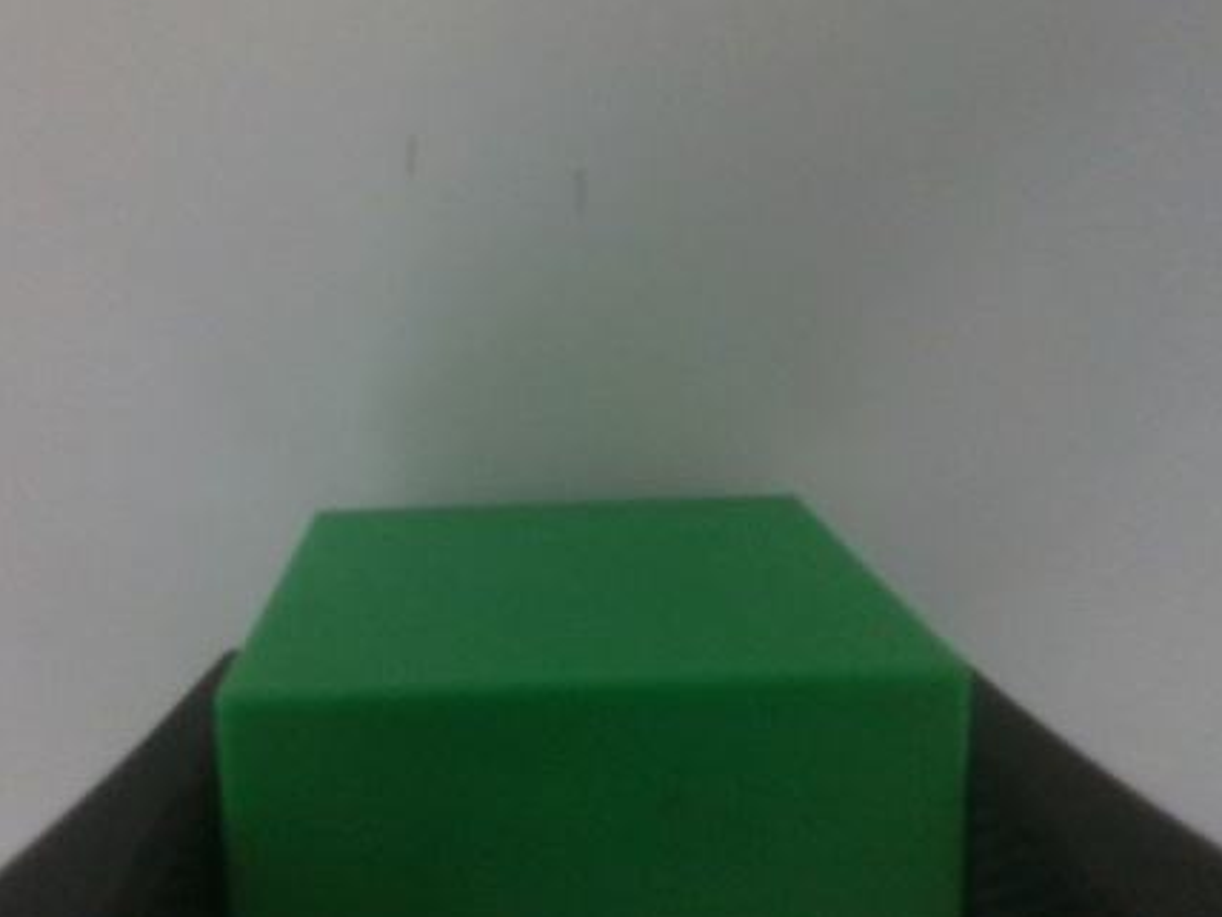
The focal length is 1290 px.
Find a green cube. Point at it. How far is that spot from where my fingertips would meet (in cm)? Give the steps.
Where the fingertips would meet: at (584, 757), depth ≈ 11.9 cm
Green cube: at (595, 715), depth ≈ 9.3 cm
Forward = object depth - fingertip depth = 9.3 - 11.9 = -2.6 cm
Right of the fingertips ≈ 0.0 cm
Down from the fingertips ≈ -1.0 cm
Distance = √(forward² + right² + down²) = √((-2.6)² + 0.0² + (-1.0)²) = 2.8 cm
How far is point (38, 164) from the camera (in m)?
0.135
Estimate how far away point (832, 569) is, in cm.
12.3
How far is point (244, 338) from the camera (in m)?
0.142
